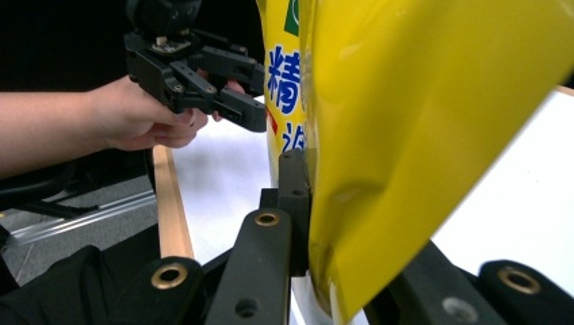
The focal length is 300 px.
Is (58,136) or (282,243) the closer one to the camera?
(282,243)

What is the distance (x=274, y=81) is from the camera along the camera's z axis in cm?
12.3

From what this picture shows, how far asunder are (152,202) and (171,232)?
0.993 metres

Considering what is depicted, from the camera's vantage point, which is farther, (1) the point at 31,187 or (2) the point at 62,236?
(2) the point at 62,236

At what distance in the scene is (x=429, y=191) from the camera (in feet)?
0.149

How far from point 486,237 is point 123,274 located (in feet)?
1.161

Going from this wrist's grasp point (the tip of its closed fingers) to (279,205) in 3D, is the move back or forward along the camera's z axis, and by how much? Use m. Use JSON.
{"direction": "back", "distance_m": 0.025}

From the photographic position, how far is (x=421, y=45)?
0.042 m

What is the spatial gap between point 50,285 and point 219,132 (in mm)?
256

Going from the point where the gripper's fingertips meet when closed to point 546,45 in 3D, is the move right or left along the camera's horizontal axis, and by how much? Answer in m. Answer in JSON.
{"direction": "right", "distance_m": 0.019}

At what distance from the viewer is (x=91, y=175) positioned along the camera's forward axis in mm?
1343

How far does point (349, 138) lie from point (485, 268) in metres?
0.041

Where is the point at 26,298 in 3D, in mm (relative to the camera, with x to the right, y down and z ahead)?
(-259, 136, 291)

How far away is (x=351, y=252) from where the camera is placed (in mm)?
63

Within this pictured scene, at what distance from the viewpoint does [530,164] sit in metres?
0.297

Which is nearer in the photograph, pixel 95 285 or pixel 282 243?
pixel 282 243

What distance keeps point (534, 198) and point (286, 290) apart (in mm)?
307

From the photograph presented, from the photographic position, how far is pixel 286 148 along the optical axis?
12.7cm

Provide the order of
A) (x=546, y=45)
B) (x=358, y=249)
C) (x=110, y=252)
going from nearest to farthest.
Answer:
(x=546, y=45)
(x=358, y=249)
(x=110, y=252)

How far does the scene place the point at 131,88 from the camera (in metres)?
0.251

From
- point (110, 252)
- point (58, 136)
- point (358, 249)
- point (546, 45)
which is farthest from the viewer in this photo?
point (110, 252)

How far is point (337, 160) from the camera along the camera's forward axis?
5.7cm

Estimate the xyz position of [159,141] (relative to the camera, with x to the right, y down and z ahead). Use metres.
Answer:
(-0.129, -0.021, 0.297)

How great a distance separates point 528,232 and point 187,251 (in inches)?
11.56

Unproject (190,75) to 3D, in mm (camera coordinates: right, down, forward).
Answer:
(-69, -63, 211)

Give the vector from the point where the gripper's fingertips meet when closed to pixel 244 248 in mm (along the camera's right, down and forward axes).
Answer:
(-18, 13, -46)

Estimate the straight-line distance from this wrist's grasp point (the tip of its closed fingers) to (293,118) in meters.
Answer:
0.025
